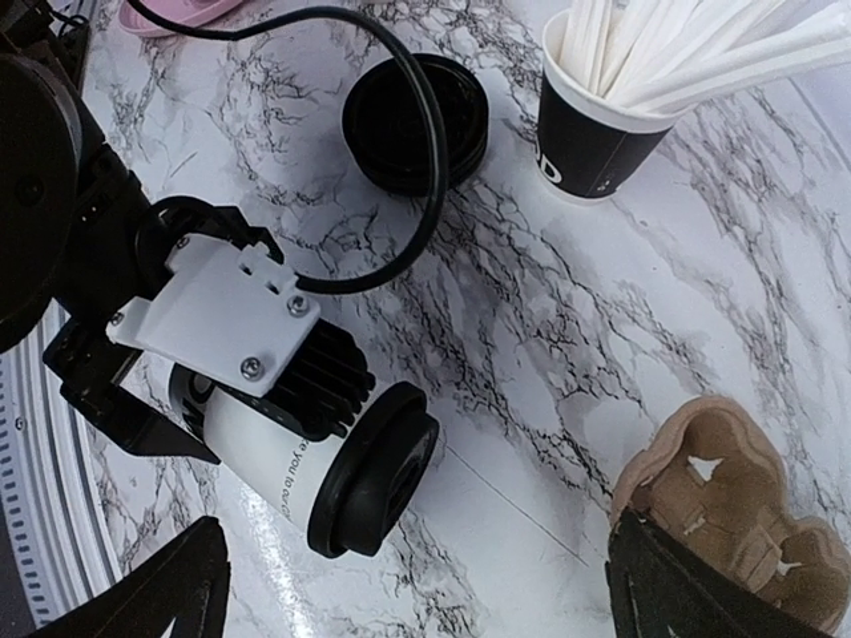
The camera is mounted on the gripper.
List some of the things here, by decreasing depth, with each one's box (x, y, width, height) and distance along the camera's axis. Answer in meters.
- black plastic lid: [343, 54, 146, 143]; 0.272 m
- black paper cup: [536, 9, 150, 194]; 0.223 m
- white paper straw: [560, 0, 34, 88]; 0.220 m
- white paper straw: [600, 0, 60, 94]; 0.211 m
- white paper straw: [577, 0, 23, 90]; 0.210 m
- white paper straw: [588, 0, 25, 94]; 0.197 m
- white paper straw: [606, 0, 93, 98]; 0.173 m

